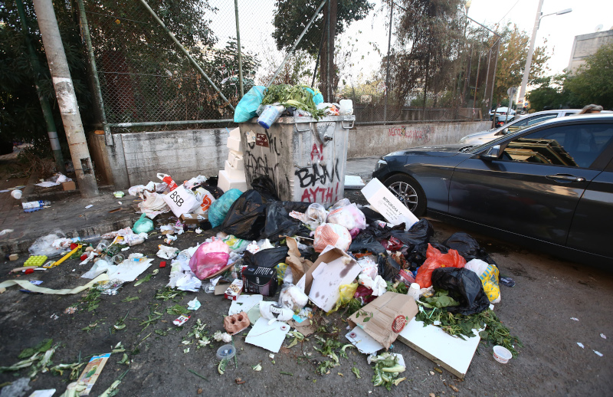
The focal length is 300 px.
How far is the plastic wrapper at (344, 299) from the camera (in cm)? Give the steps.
Edge pixels: (328, 312), (358, 283)
Actual span ≈ 34.5 cm
Span in the image = √((358 − 328)² + (312 − 283)²) = 42 px
Depth = focal length × actual span ÷ span in the image = 300 × 34.5 ÷ 42 = 246.4 cm
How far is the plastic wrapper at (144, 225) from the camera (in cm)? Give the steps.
Edge pixels: (148, 217), (135, 233)
Actual span ≈ 27.1 cm
Span in the image = √((148 − 135)² + (233 − 217)²) = 21 px
Depth = focal length × actual span ÷ span in the image = 300 × 27.1 ÷ 21 = 387.1 cm
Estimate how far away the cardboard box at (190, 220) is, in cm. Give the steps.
Edge pixels: (179, 219), (202, 219)
Actual span ≈ 31.4 cm
Span in the image = 202 − 179 = 23 px
Depth = focal length × actual span ÷ span in the image = 300 × 31.4 ÷ 23 = 409.6 cm
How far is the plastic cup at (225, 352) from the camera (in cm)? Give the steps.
Edge pixels: (216, 352), (235, 352)
Actual span ≈ 13.1 cm
Span in the image = 235 − 216 = 19 px
Depth = focal length × actual span ÷ span in the image = 300 × 13.1 ÷ 19 = 206.8 cm
